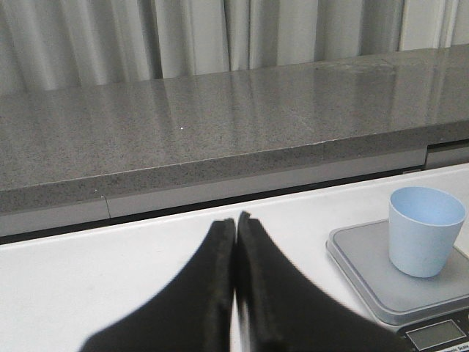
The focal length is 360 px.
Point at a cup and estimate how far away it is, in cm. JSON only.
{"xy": [427, 216], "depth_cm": 42.0}
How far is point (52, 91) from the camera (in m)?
1.057
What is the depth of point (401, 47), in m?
1.251
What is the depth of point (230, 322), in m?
0.088
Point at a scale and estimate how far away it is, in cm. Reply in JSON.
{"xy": [426, 311], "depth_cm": 37.9}
